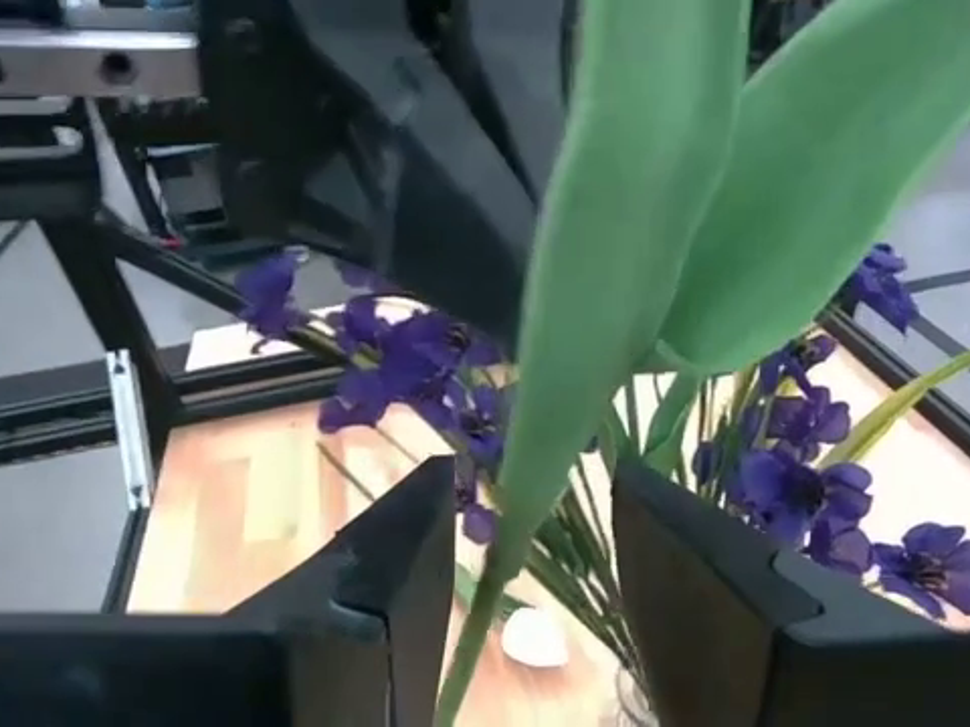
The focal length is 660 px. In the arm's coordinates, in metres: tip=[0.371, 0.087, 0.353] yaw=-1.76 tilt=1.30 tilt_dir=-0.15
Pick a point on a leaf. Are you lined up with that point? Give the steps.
Leaf: at (859, 101)
Where the gripper would land, going straight down: (537, 478)
Error right in the picture ≈ 0.039 m
Error up in the picture ≈ -0.007 m, ignoring height (the point only appears above the landing spot because of the viewpoint)
Picture right, in the arm's axes = (cos(yaw), sin(yaw)) = (cos(-1.76), sin(-1.76)) = (-0.188, -0.982)
Picture up, in the arm's axes = (-sin(yaw), cos(yaw)) = (0.982, -0.188)
Move = error right * picture right + error up * picture up = 0.039 * (-0.188, -0.982) + (-0.007) * (0.982, -0.188) = (-0.014, -0.037) m
Goal = tip + move = (0.371, 0.087) + (-0.014, -0.037) = (0.357, 0.050) m
Distance to move = sqrt((-0.014)^2 + (-0.037)^2) = 0.040 m
Lined up (within 0.02 m)? 0.040 >= 0.02, so no
